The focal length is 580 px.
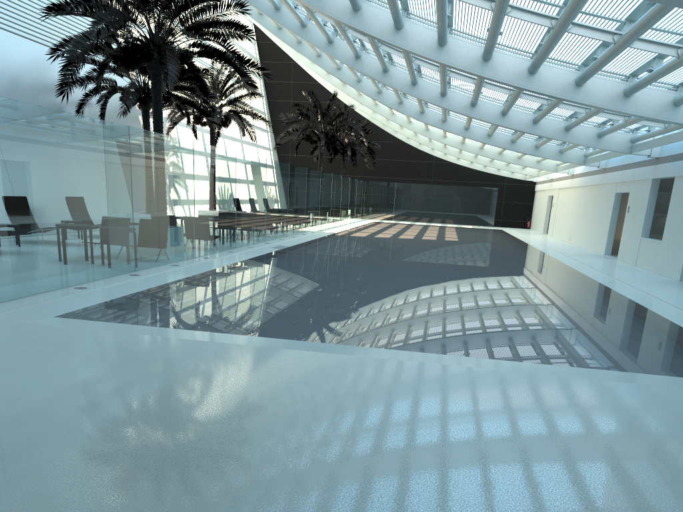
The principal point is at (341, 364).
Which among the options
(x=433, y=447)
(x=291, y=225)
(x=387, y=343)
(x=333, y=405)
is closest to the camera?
(x=433, y=447)

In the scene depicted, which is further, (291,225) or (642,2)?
(291,225)

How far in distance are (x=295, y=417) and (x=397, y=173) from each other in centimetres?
4043

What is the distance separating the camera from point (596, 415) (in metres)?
4.91

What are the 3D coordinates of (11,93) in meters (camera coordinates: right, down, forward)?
(-9.52, -7.81, 16.74)

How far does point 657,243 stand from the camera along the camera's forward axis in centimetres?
1667

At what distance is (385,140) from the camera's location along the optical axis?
41.6 metres

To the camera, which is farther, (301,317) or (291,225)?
(291,225)

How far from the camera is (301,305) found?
919cm

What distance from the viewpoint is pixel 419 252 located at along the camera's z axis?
761 inches

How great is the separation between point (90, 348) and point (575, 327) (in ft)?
21.9

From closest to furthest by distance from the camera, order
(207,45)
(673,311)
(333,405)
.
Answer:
(333,405) < (673,311) < (207,45)

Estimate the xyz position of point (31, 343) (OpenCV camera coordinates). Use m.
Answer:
(-3.23, -0.21, 6.06)

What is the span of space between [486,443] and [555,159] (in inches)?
868

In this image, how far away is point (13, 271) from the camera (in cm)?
808

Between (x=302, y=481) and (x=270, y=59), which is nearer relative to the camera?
(x=302, y=481)

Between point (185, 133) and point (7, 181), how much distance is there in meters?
22.2

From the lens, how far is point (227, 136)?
3340cm

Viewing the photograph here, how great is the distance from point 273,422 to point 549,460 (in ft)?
6.52

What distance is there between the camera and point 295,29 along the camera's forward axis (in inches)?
702

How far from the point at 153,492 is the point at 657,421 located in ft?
13.2

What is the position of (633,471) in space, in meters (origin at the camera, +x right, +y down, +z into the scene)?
(1.95, 0.72, 3.89)

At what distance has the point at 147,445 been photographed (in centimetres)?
387
